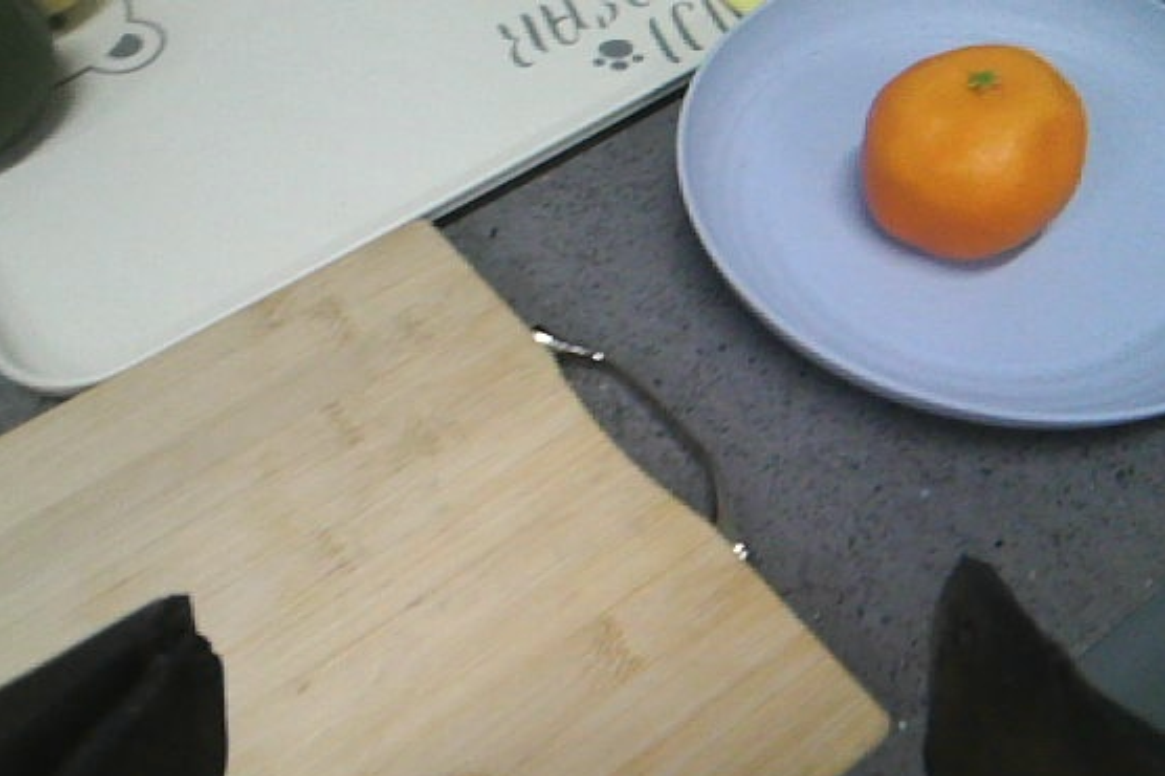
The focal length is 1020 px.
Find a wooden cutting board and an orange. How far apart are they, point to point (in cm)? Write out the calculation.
Wooden cutting board: pixel (443, 586), depth ≈ 30.0 cm
Orange: pixel (973, 147), depth ≈ 32.8 cm
Gap across the image ≈ 21.3 cm
Depth gap = 32.8 − 30.0 = 2.8 cm
Straight-line distance = √(gap across the image² + depth gap²) = √(21.3² + 2.8²) = 21.5 cm
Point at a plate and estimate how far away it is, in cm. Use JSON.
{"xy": [1128, 315], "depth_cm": 35.9}
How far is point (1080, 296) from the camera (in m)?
0.364
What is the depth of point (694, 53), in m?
0.434
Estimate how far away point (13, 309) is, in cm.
37.4
